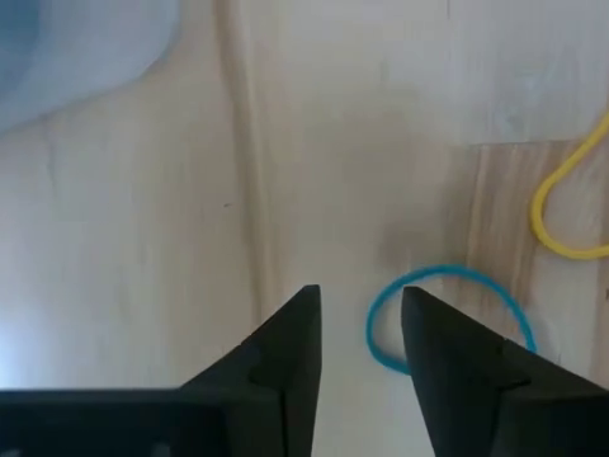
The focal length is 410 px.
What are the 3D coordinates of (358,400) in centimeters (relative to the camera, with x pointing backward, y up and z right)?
(-12.8, -5.4, 1.7)

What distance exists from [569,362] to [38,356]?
16.8 centimetres

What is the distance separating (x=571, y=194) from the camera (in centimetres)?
10.8

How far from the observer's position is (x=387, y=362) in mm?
125

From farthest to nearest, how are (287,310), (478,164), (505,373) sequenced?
(478,164), (287,310), (505,373)

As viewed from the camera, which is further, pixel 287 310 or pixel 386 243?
pixel 386 243

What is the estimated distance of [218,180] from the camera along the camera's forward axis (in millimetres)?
120

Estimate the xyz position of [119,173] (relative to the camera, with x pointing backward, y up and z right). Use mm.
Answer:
(-123, 16, -54)

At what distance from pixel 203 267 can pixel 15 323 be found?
68mm

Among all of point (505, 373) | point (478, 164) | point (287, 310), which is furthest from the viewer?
point (478, 164)

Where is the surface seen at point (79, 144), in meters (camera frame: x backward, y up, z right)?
(-0.122, 0.024, -0.065)

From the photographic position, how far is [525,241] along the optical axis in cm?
11.2

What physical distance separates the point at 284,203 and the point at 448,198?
4.6 centimetres

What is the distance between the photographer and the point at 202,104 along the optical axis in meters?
0.116

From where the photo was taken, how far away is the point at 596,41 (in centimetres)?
10.0

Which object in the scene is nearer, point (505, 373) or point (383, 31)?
point (505, 373)

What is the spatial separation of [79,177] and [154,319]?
4.8 centimetres

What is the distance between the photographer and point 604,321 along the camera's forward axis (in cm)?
11.4

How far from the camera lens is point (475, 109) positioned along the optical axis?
0.107m

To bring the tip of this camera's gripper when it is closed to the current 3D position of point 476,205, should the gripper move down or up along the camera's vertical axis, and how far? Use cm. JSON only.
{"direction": "up", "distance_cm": 2.7}

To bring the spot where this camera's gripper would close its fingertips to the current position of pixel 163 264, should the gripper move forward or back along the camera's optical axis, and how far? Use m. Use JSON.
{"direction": "forward", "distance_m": 0.018}

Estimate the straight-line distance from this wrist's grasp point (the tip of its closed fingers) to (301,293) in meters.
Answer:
0.019

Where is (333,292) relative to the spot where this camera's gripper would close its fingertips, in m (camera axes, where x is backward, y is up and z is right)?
(-0.013, 0.001, -0.007)

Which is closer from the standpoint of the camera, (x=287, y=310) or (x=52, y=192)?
(x=287, y=310)

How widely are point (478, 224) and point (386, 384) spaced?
0.185ft

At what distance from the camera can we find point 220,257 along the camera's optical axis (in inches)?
4.89

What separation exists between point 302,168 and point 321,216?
0.015 metres
